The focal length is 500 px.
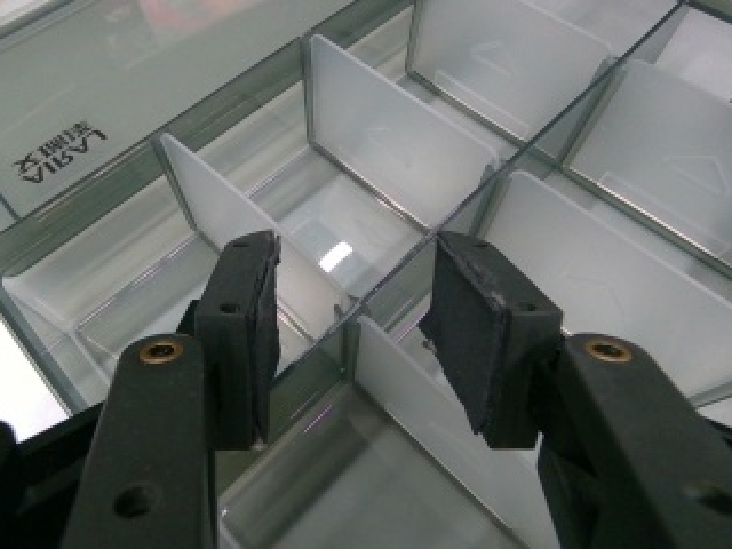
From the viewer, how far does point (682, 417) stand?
5.3 centimetres

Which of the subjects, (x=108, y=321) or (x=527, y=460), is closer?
(x=527, y=460)

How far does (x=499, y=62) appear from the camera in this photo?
156 mm

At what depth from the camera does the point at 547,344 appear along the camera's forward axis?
68 mm

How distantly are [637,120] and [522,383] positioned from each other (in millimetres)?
101

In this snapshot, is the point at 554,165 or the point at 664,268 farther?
the point at 554,165

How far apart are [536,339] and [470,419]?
2.0 centimetres

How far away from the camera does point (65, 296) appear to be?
13.6 centimetres

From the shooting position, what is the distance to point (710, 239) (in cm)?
14.8

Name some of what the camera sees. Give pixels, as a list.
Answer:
- white divider (406, 385)

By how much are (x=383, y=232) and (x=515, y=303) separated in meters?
0.086

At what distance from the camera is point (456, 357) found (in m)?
0.086

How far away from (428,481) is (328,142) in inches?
4.07

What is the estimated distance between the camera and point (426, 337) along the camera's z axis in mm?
128

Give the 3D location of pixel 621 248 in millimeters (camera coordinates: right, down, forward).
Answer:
(51, -5, 105)

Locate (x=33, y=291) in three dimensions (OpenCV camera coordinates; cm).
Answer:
(-9.8, 0.5, 13.8)

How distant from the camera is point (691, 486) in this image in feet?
0.147
